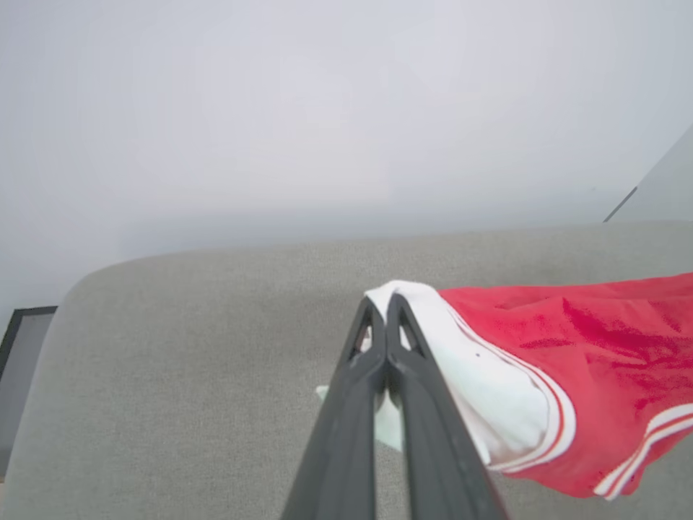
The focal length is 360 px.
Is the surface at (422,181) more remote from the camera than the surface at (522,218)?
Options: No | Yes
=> No
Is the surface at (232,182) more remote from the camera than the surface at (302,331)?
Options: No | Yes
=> Yes
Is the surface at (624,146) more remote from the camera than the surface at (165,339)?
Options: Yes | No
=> Yes
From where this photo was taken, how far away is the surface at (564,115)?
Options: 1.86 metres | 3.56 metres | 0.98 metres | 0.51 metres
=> 0.51 metres
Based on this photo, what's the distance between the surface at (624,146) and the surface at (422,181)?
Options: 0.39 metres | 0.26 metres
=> 0.39 metres
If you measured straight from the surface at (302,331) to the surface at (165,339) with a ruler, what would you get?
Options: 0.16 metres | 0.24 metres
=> 0.16 metres
